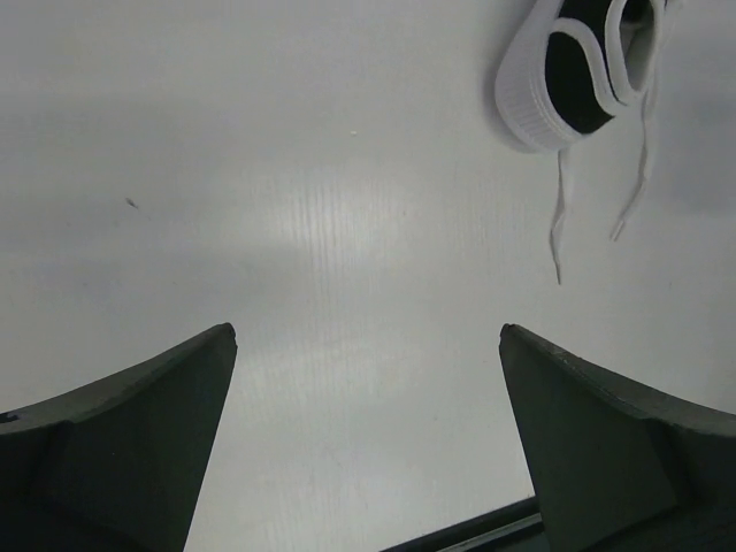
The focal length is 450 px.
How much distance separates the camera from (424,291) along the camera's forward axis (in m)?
0.317

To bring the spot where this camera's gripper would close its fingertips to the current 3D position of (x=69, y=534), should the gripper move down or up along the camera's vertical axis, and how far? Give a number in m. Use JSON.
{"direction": "down", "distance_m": 0.022}

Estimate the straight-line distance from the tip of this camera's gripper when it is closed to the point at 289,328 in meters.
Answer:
0.150

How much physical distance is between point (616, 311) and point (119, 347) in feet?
1.258

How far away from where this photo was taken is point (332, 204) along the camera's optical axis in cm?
28.5

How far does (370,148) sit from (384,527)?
0.276 meters

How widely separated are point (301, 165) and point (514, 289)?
0.605 ft

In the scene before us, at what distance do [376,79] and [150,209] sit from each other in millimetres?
159

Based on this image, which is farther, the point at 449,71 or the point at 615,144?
the point at 615,144

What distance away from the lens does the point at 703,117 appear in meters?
0.383

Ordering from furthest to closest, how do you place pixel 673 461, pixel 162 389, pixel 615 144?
pixel 615 144
pixel 162 389
pixel 673 461

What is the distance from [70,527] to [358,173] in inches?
9.72

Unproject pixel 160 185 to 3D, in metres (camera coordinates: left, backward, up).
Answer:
(0.118, -0.254, 0.059)

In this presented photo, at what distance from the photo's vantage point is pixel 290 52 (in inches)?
10.30

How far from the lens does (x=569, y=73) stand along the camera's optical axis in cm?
26.5

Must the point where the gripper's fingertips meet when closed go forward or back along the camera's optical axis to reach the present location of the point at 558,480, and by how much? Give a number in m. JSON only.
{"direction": "back", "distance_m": 0.045}

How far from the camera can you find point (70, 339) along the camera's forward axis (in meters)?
0.254

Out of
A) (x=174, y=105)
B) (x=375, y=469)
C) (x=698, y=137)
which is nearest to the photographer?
(x=174, y=105)

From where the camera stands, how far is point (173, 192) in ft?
0.842

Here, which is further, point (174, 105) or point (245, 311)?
point (245, 311)

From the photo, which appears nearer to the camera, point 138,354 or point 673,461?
point 673,461

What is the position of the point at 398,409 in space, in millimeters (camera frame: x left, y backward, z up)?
(-23, -326, -88)

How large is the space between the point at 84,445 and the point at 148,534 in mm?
33

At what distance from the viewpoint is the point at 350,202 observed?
289mm

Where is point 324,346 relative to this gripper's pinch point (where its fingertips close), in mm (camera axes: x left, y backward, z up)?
(26, -151, -21)

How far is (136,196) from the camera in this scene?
25.1cm

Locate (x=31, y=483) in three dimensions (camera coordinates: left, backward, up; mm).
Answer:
(47, -62, -27)
